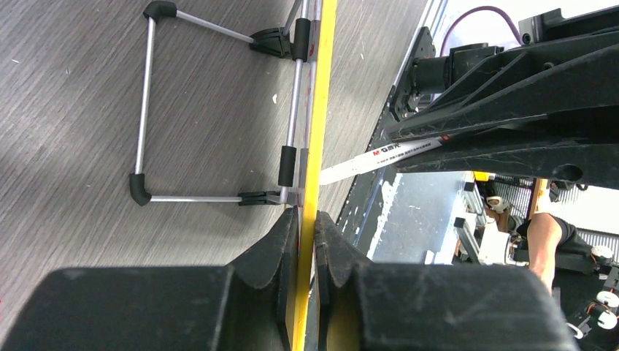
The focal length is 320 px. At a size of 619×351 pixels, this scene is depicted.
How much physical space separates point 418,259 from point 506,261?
0.542m

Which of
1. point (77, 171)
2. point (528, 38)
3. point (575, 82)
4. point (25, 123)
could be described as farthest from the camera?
point (77, 171)

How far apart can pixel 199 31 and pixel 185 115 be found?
0.242ft

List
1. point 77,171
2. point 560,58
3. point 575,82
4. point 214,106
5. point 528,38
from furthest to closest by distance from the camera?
point 214,106 → point 77,171 → point 528,38 → point 560,58 → point 575,82

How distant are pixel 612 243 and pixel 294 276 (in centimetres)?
449.4

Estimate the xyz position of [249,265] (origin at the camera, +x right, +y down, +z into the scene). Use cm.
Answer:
(-1.5, 2.2, 8.1)

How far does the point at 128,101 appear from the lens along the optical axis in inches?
9.29

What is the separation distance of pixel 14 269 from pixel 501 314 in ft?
0.881

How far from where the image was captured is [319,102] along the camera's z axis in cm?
12.8

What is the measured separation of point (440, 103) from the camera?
0.177 metres

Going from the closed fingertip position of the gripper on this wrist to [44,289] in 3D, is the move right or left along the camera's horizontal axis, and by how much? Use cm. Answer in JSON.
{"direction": "left", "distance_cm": 2.6}

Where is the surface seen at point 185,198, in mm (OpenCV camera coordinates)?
(-108, 18, 273)

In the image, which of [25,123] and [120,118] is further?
[120,118]

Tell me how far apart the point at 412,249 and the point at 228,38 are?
22.09 inches

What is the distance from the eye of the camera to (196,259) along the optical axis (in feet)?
0.964

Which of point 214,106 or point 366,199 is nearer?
point 214,106

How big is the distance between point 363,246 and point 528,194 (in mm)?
3521

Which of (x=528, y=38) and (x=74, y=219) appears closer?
(x=528, y=38)

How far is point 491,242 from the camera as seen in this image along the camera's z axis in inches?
41.86

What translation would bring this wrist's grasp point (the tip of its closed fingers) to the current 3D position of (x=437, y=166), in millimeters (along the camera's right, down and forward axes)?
(69, -24, 13)

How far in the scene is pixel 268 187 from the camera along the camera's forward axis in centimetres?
35.1

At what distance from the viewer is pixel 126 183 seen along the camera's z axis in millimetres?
241

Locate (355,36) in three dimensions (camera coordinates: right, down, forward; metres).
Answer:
(0.064, -0.197, 0.439)

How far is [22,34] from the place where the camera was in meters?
0.189

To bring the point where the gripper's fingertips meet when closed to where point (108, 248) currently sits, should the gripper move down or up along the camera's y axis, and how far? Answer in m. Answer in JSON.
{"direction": "down", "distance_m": 0.036}

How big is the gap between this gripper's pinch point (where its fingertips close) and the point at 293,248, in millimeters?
33

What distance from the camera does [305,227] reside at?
0.129 metres
